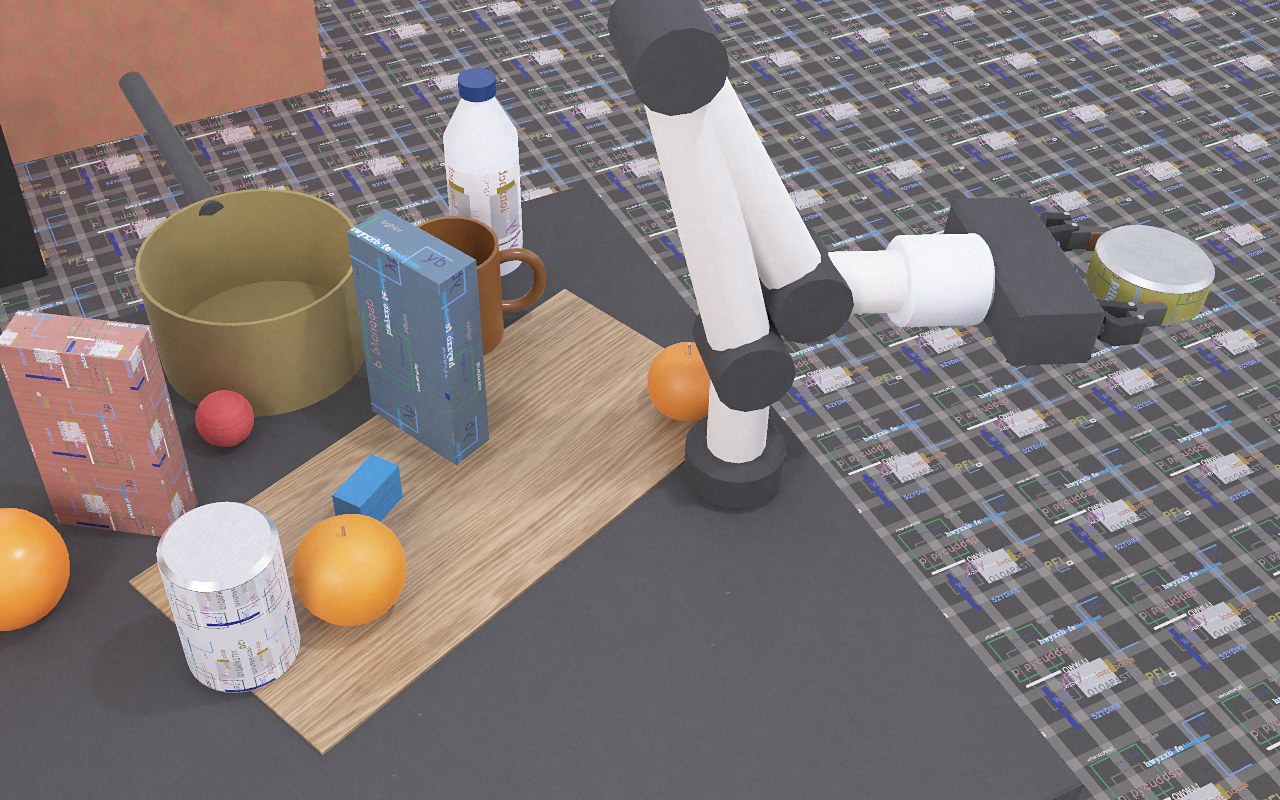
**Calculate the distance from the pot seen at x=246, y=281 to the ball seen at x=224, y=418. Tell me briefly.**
It's about 19.9 cm.

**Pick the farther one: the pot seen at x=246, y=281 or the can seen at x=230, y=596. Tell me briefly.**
The farther one is the pot.

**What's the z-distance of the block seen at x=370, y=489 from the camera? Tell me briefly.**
Close to 110.6 cm.

